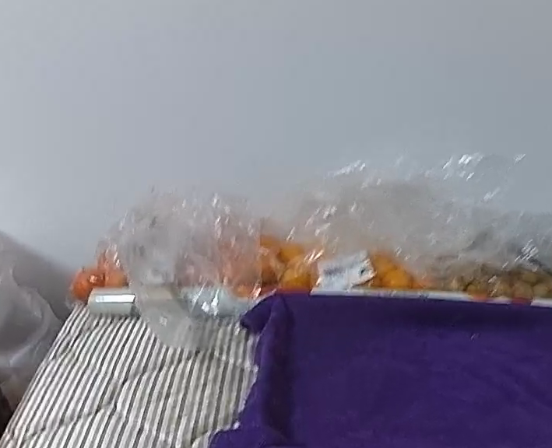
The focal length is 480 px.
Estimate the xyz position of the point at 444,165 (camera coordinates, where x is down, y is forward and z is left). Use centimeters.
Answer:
(-7.4, 52.8, -18.9)

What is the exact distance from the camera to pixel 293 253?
54.5 centimetres

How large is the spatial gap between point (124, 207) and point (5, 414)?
0.313m

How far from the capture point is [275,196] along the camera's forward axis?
58.9 centimetres

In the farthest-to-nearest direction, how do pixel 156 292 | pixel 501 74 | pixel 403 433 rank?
1. pixel 501 74
2. pixel 156 292
3. pixel 403 433

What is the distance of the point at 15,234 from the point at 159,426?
44.1cm

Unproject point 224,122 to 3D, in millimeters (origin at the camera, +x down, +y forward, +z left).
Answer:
(-127, 584, 65)

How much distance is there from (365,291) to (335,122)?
21.7 centimetres

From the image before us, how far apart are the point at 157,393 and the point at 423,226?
1.138 ft

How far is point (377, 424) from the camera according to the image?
34.3cm

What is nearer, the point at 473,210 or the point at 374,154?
the point at 473,210

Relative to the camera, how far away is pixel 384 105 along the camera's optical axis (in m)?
0.566

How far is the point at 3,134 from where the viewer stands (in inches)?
23.44

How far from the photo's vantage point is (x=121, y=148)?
60.0cm

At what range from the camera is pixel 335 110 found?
0.573 metres

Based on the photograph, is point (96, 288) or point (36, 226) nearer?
point (96, 288)

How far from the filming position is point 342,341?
442 mm
